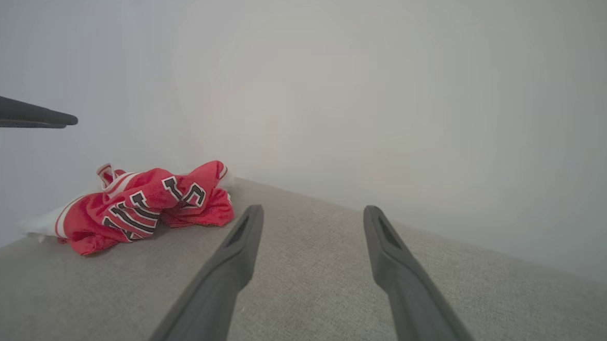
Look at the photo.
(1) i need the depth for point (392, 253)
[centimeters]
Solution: 7.8
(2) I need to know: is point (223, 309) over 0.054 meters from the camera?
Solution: Yes.
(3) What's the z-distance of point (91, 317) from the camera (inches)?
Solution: 8.1
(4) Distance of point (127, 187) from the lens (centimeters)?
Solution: 29.7
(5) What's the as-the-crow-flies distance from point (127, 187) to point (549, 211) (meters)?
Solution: 0.519
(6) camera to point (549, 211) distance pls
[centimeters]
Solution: 30.8
